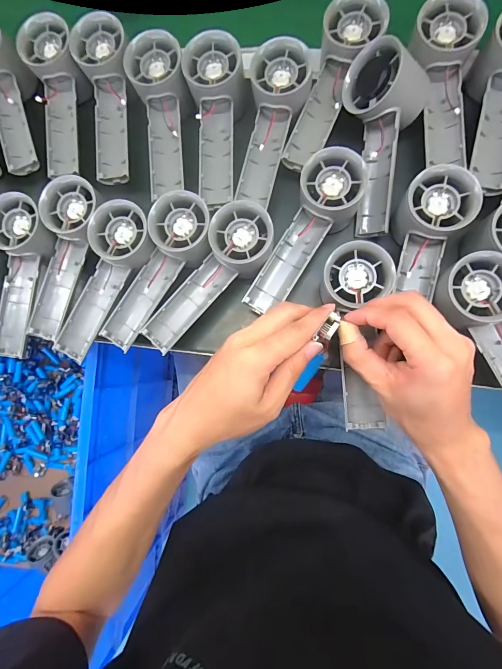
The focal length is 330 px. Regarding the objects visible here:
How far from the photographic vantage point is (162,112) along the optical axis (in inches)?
13.36

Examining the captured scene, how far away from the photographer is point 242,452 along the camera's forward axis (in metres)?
0.485

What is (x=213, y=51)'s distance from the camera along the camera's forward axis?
31.9 centimetres

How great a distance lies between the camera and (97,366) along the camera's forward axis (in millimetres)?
475

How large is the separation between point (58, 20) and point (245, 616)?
0.569 metres

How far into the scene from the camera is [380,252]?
10.92 inches

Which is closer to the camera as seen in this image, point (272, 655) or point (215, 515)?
point (272, 655)

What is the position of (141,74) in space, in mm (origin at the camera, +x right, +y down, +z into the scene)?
(-108, -256, 325)

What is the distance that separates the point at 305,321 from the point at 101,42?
1.165 ft

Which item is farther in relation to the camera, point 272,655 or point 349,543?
point 349,543

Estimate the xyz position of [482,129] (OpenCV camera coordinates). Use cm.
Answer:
(21.6, -19.2, 30.8)

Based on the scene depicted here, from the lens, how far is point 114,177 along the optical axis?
0.348 metres

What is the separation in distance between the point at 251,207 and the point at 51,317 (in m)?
0.235

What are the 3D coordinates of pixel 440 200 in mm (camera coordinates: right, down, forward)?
(162, -115, 283)

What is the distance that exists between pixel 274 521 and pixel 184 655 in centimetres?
14.2

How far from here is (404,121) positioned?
316 millimetres

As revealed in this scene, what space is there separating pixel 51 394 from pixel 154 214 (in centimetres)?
64.4

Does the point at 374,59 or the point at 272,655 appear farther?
the point at 374,59

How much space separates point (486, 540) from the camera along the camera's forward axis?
0.842 feet

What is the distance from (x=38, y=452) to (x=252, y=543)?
65.9cm

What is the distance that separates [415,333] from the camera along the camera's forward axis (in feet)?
0.727

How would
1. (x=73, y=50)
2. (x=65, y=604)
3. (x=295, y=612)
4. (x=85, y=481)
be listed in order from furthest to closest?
(x=85, y=481) > (x=73, y=50) > (x=65, y=604) > (x=295, y=612)

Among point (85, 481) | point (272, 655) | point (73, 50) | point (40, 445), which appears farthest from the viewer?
point (40, 445)
